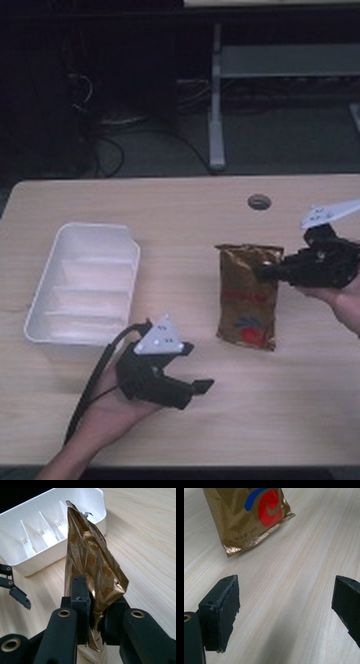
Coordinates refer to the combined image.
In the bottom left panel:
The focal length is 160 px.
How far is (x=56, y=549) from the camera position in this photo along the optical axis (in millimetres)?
314

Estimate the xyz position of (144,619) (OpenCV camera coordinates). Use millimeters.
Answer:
(24, 18, 69)

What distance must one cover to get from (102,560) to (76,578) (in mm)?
23

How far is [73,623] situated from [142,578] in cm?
23.9

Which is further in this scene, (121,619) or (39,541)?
(39,541)

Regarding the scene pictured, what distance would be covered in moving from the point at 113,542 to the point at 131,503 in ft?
0.49

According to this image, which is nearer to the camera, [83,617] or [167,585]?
[83,617]

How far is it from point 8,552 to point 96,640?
33.4cm

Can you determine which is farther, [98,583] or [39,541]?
[39,541]

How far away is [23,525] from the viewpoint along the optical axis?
1.205 feet

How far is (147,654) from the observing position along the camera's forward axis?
52 millimetres

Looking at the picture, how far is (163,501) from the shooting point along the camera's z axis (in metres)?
0.40

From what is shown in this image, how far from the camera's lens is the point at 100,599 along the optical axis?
0.265ft

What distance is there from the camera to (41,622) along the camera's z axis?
10.57 inches

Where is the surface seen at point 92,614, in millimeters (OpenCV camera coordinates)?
(2, 20, 85)

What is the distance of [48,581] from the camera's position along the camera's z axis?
0.32 metres

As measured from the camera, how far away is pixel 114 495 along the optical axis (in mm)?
468
